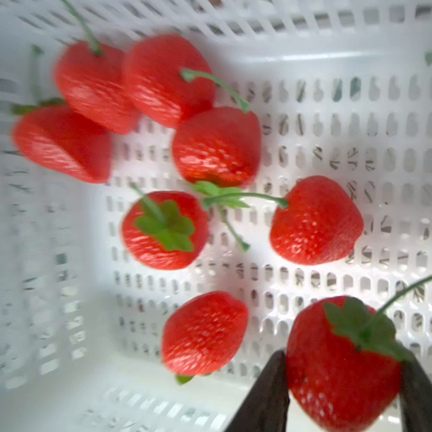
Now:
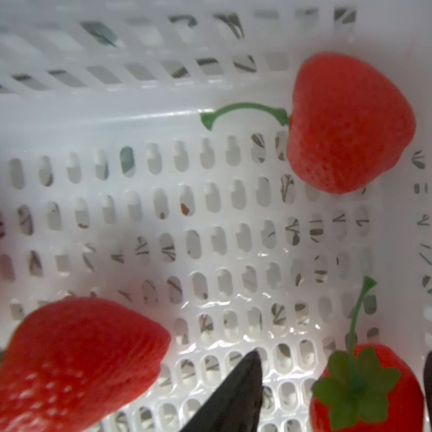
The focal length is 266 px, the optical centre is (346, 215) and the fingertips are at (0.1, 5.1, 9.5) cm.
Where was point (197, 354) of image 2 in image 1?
[377, 245]
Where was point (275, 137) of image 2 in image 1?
out of view
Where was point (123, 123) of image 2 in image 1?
[358, 58]
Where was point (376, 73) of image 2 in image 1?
out of view
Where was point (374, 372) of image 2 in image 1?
out of view
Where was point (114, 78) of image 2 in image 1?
[353, 21]
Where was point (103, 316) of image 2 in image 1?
[340, 193]
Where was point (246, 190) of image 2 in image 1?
out of view
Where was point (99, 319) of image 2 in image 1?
[339, 193]
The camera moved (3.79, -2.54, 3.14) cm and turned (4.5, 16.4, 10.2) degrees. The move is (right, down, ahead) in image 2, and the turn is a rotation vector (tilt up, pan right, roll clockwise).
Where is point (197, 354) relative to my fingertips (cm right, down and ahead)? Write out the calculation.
Same point in image 1: (377, 245)
Lens distortion: small
Without the rotation = (377, 245) rotated by (-4.5, -16.4, -10.2) degrees = (307, 267)
Shift in x = 307 - 197 = 110 px
Pixels from centre = 307 - 346 = -39 px
Depth = (focal length * move right - pixels from centre * move ahead) / shift = (266 * 3.79 - (-39) * 3.14) / 110 = (1008.14 - (-122.46)) / 110 = 1130.6 / 110 = 10.3 cm
Right of the camera ≈ -5.7 cm
Down from the camera ≈ 5.0 cm
From the fingertips = (right, down, depth) - fingertips = (-5.7, 5.0, 10.3) - (0.1, 5.1, 9.5) = (-5.8, -0.1, 0.8) cm
Is that point where the fingertips would close? no
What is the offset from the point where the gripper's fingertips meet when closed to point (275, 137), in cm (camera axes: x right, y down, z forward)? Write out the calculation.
Same point in image 1: out of view, so can't triangulate
Estimated depth ≈ 9.9 cm
Right of the camera ≈ -2.6 cm
Down from the camera ≈ -2.7 cm
From the fingertips = (right, down, depth) - fingertips = (-2.6, -2.7, 9.9) - (0.1, 5.1, 9.5) = (-2.7, -7.8, 0.4) cm
Is that point where the fingertips would close? no
